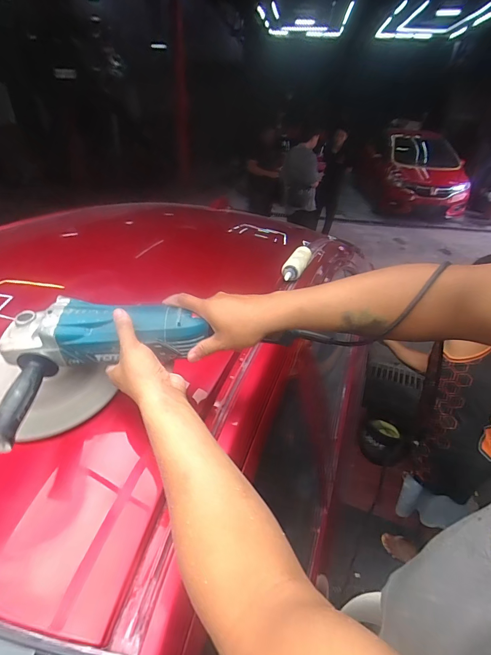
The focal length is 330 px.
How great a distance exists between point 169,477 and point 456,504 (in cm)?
144.0

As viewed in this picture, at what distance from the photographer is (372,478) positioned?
2073 millimetres

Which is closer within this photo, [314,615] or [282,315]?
[314,615]

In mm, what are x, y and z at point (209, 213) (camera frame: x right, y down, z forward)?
(-175, -544, 1597)

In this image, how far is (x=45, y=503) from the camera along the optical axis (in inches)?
16.77

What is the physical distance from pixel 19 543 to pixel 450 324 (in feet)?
1.88

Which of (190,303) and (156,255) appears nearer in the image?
(190,303)

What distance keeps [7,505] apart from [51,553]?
93 mm

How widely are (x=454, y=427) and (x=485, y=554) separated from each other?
111.5cm

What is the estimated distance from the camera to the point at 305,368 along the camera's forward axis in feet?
5.00

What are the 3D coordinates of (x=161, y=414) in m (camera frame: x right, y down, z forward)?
(-0.095, 0.099, 0.379)

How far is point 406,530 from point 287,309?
6.539 feet

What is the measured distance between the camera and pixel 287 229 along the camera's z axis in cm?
159.1

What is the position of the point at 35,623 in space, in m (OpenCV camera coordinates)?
(-0.223, 0.313, 0.353)

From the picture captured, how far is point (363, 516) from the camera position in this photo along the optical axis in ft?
6.30

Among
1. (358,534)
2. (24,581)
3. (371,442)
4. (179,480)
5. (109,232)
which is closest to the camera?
(179,480)

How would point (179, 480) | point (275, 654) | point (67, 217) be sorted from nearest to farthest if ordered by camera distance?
point (275, 654) → point (179, 480) → point (67, 217)

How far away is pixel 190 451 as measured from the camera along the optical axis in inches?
13.88

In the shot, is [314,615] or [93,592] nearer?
[314,615]

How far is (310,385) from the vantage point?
5.080 ft

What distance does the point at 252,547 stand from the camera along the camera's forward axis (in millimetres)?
287

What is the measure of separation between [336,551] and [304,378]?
3.262 ft

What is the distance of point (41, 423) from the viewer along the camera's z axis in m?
0.48
